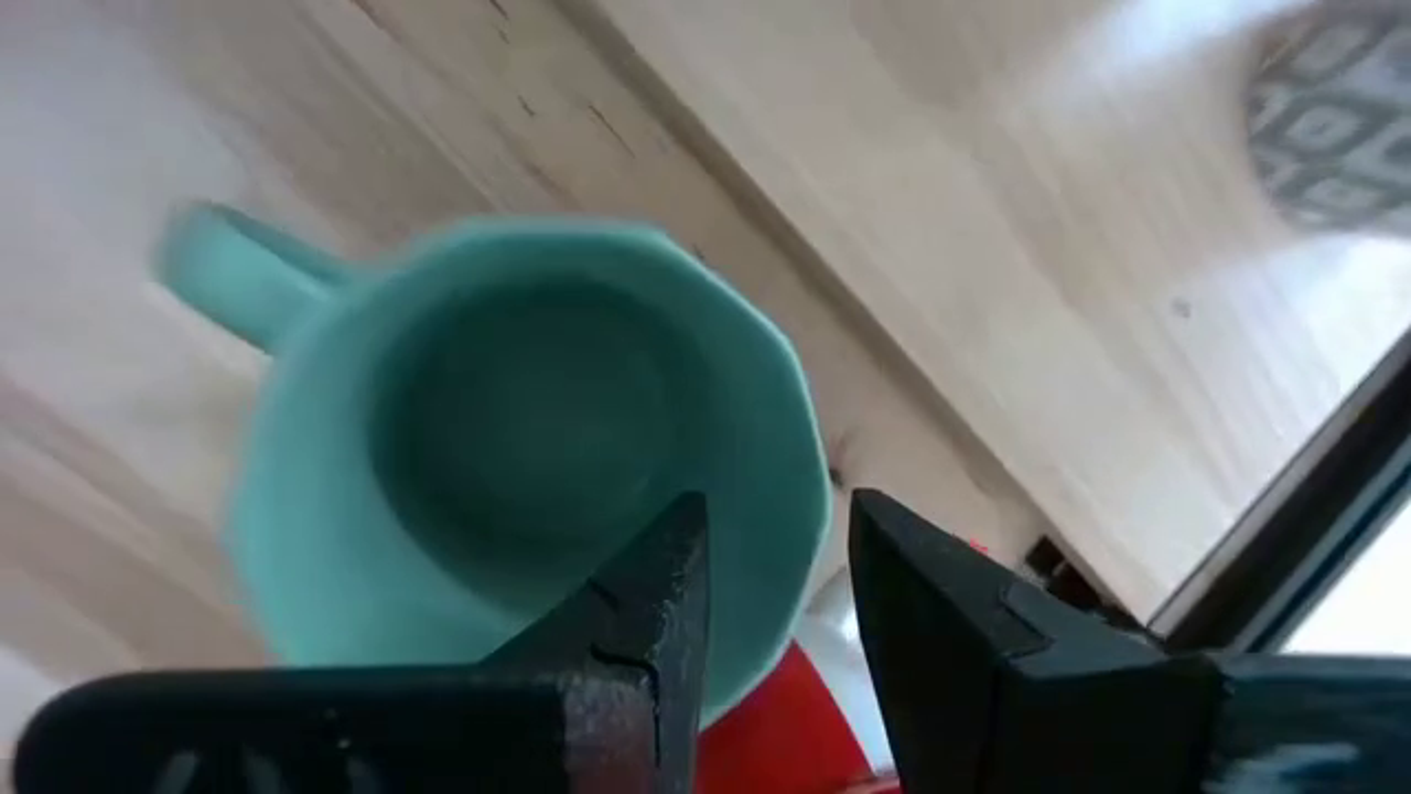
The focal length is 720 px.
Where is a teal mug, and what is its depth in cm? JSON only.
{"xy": [519, 462], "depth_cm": 16.9}
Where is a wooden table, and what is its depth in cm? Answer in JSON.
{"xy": [722, 204], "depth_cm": 20.4}
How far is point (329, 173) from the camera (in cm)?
17.9
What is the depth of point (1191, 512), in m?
0.200
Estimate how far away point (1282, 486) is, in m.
0.250
